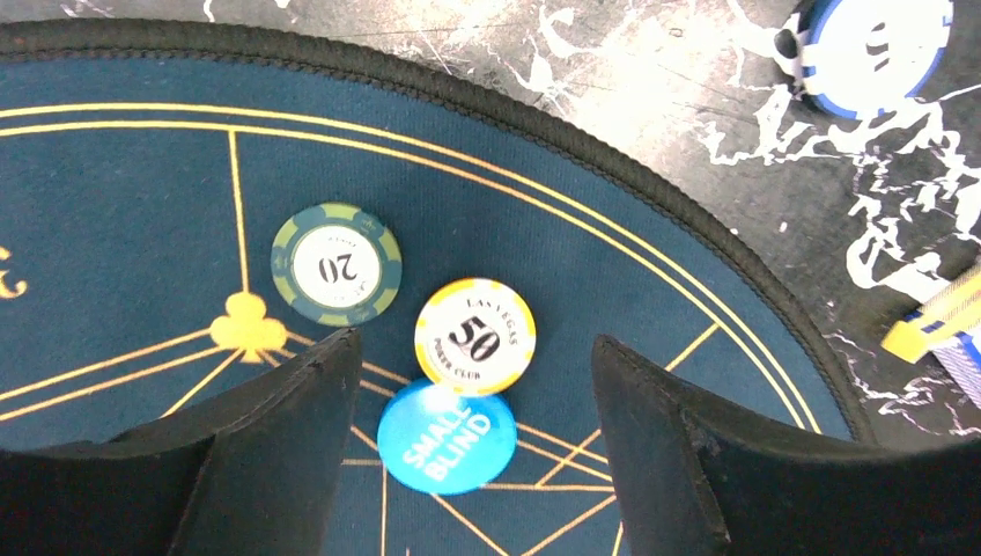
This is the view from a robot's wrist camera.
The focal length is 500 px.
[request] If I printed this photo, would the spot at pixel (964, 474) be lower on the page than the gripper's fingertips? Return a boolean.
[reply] True
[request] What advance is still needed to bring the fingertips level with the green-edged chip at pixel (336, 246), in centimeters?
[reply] 2.5
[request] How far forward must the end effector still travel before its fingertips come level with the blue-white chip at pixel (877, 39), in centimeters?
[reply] 6.0
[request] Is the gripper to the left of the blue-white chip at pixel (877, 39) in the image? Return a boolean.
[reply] True
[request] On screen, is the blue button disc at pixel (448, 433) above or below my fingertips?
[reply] Below
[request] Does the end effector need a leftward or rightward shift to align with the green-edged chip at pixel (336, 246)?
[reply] left
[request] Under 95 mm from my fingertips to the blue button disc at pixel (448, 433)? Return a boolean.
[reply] True
